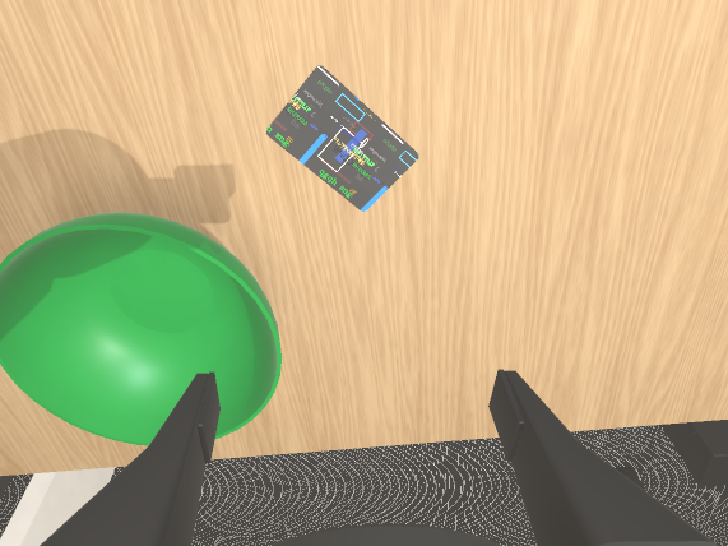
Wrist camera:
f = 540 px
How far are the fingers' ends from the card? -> 23.3 cm.
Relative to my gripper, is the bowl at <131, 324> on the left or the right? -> Left.
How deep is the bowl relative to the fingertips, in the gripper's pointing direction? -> 23.5 cm.
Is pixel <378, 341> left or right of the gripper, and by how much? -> 4.0 cm right.
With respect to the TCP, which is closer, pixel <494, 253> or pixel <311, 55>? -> Pixel <311, 55>.
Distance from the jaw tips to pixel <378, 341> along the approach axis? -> 23.4 cm.
